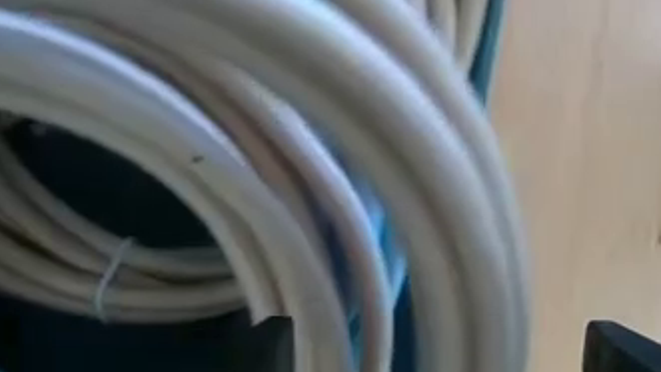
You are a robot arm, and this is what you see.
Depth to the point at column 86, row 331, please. 0.17 meters
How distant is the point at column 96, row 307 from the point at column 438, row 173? 0.10 meters
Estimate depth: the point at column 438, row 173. 0.10 meters
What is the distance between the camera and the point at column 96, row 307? 0.16 meters
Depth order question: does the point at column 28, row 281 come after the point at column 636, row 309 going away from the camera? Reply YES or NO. NO
